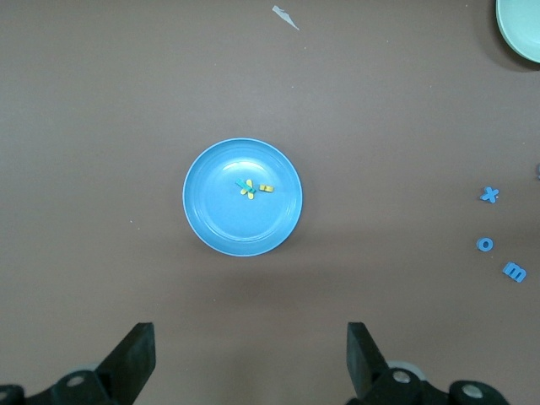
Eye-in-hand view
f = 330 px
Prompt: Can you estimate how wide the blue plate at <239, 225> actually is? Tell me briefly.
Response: The true width of the blue plate at <239, 225> is 0.196m.

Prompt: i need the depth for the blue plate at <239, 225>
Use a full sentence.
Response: The distance from the camera to the blue plate at <239, 225> comes out to 0.563m.

